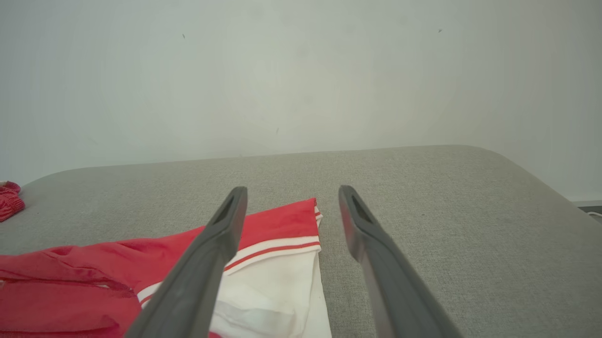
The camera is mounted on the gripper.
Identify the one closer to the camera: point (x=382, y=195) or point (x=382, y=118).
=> Point (x=382, y=195)
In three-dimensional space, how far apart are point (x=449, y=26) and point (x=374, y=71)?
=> About 16.1 centimetres
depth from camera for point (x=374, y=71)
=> About 50.1 centimetres
